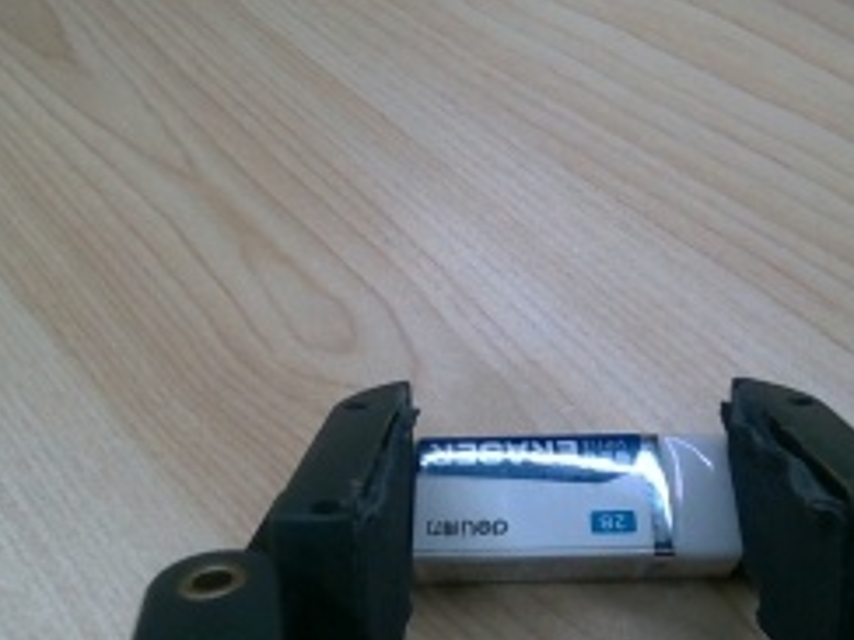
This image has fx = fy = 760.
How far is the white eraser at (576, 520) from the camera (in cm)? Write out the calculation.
True span: about 1.6 cm
Edge pixels: (574, 433), (578, 577)
Span in the image = sqrt((578 - 574)^2 + (577 - 433)^2) = 144 px
Depth = focal length * true span / span in the image = 760 * 1.6 / 144 = 8.4 cm
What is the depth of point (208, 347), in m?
0.13
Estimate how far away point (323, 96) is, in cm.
15.9
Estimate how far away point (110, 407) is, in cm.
12.0
